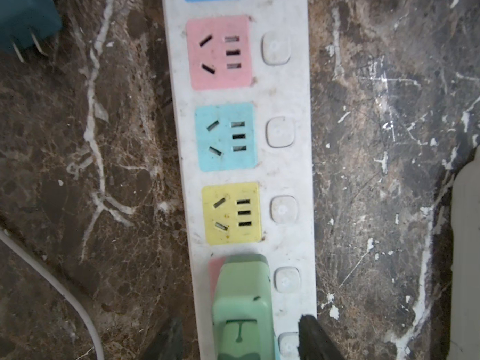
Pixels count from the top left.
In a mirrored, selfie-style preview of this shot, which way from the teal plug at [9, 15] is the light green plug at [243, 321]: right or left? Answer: left
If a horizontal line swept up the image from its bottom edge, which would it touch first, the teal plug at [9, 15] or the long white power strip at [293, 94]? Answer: the long white power strip
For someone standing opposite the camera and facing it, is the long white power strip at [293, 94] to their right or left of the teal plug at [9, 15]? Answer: left
